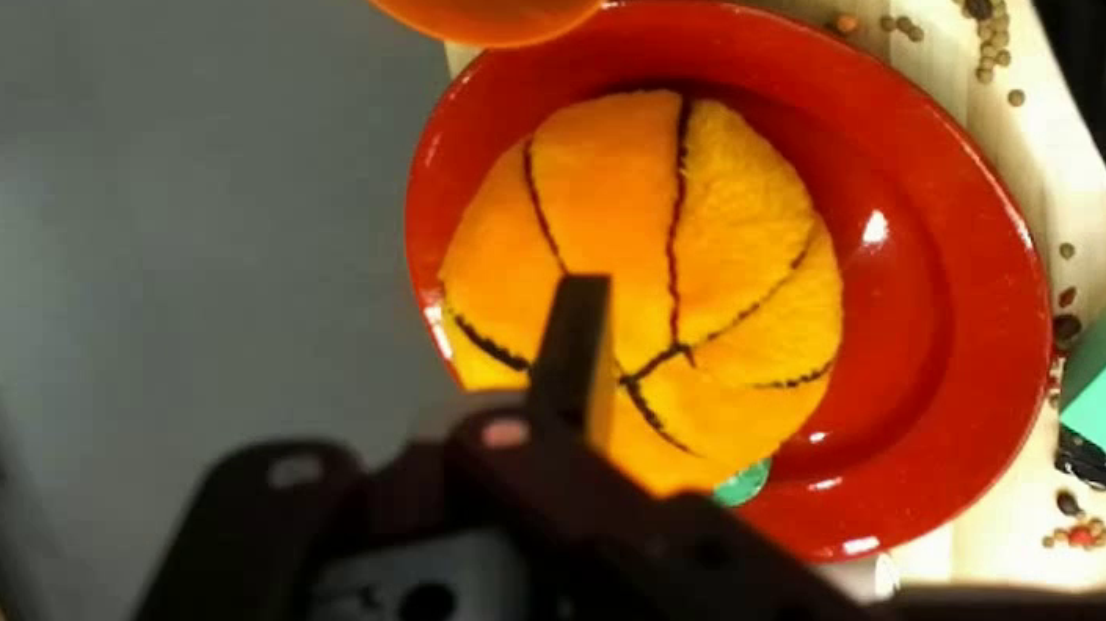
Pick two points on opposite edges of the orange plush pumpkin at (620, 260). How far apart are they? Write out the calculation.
Real span ≈ 13.2 cm
Endpoints: (482, 183), (827, 376)
Apparent span = √((827 - 482)² + (376 - 183)²) = 395 px
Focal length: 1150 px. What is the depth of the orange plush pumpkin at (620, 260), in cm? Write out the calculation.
Depth = focal length × real span / apparent span = 1150 × 13.2 / 395 = 38.4 cm
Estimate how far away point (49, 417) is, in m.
2.41
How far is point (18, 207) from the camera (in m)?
2.12
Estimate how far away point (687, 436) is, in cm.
37.7
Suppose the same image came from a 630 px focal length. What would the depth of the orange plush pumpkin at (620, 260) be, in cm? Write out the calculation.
Depth = focal length × real span / apparent span = 630 × 13.2 / 395 = 21.1 cm
